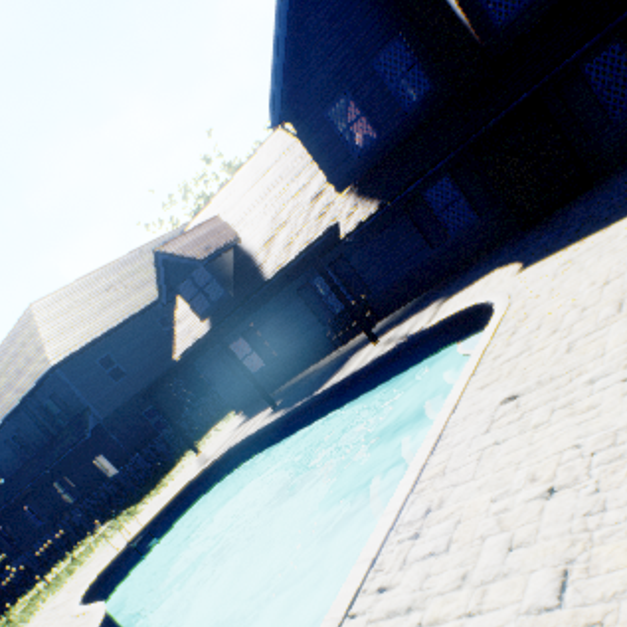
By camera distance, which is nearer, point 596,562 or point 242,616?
point 596,562

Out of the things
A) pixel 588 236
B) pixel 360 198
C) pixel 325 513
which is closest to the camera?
pixel 588 236

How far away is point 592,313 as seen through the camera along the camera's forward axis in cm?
876

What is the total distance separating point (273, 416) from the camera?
1978cm

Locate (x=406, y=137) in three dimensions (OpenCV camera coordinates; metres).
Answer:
(2.64, -4.79, 19.14)

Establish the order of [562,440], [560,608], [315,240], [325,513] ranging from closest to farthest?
[560,608] → [562,440] → [325,513] → [315,240]

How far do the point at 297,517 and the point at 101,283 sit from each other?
2661 cm

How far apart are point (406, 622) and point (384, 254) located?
53.9 feet

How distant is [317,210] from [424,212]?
392cm

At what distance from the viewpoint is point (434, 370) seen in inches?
623

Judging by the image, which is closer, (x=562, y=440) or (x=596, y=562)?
(x=596, y=562)

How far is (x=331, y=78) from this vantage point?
1949cm

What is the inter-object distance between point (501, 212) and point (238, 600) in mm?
12896

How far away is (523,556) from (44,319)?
3508 cm

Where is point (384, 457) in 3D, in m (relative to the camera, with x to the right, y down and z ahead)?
(1.92, 3.94, 16.62)

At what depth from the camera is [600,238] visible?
39.2 feet

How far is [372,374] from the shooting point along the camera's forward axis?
16698mm

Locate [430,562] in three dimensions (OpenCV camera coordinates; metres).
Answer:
(1.11, 2.37, 5.68)

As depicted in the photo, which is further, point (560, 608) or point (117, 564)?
point (117, 564)

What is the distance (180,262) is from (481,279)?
12.2 m

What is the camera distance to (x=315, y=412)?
18.1 m

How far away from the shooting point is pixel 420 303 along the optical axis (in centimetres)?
1944

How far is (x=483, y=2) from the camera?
55.9 ft
